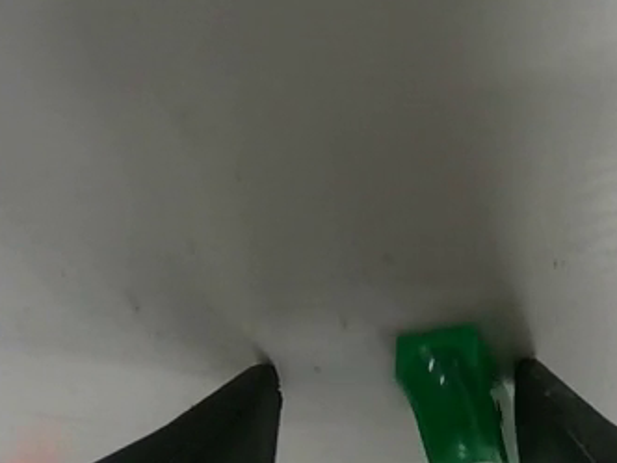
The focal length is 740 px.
From where the picture was taken, the point at 13,54 is about 4.0 inches away.
Of the pair the small green lego located at 452,404 and the point at 203,110, the one farther out is the small green lego located at 452,404.
The point at 608,220 and the small green lego located at 452,404 are 1.9 inches apart.
The camera is separated from the point at 433,441 by 5.6 inches.
For the point at 365,395 versus the point at 396,15, closer to the camera is the point at 396,15.
The real-world distance between the point at 396,15 and the point at 13,54 is approximately 1.9 inches.
